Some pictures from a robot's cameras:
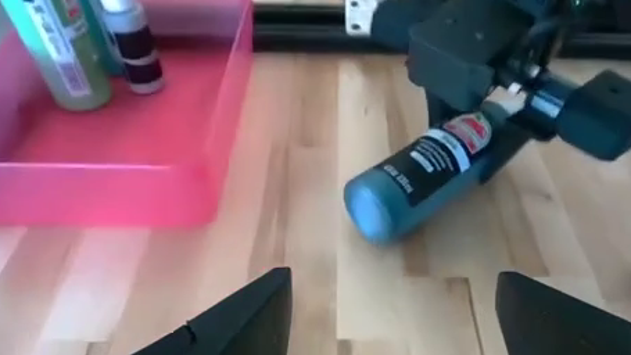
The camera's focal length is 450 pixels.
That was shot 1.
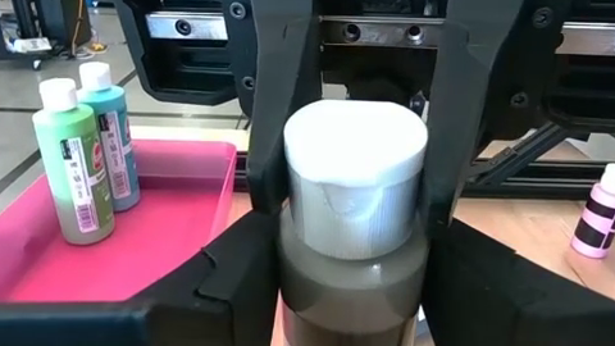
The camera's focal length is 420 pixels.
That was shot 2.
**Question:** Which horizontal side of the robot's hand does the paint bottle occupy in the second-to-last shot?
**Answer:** Left.

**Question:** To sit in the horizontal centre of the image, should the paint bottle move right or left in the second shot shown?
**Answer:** Right.

